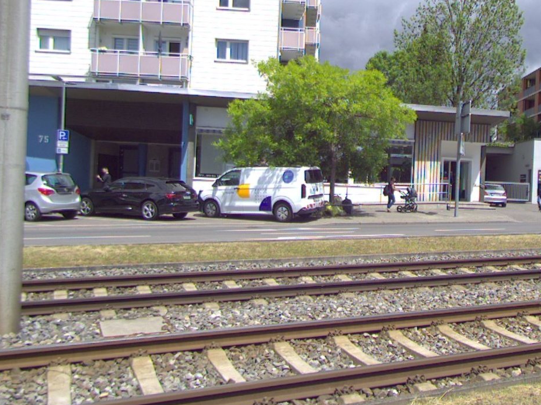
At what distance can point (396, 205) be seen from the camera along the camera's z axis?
26.3m

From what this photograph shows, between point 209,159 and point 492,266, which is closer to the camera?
point 492,266

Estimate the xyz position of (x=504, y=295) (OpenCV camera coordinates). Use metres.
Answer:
(3.28, 1.25, 7.76)

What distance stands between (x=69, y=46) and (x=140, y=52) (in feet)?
12.9

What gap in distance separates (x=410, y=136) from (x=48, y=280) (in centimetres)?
2358

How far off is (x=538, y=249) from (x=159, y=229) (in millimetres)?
9997

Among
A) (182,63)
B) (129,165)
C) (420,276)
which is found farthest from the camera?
(129,165)

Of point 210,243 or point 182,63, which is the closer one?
point 210,243

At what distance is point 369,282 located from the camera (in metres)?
8.51

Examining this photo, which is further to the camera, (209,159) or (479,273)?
(209,159)

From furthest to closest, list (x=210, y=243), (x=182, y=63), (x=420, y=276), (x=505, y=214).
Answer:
(x=182, y=63)
(x=505, y=214)
(x=210, y=243)
(x=420, y=276)

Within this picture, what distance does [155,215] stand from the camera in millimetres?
21589

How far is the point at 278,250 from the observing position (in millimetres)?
11096

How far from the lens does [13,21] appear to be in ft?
19.1

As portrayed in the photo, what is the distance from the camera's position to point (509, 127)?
2997 inches

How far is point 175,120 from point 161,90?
72.1 inches

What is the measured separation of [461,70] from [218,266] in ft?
136

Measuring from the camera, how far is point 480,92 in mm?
43514

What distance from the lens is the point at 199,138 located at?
31963 millimetres

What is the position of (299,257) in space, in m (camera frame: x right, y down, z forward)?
(0.55, 0.97, 10.53)

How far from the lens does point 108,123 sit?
94.3 feet

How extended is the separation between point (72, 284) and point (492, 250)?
8.39 meters

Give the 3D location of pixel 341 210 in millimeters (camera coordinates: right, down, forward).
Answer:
(2920, 287, 23231)
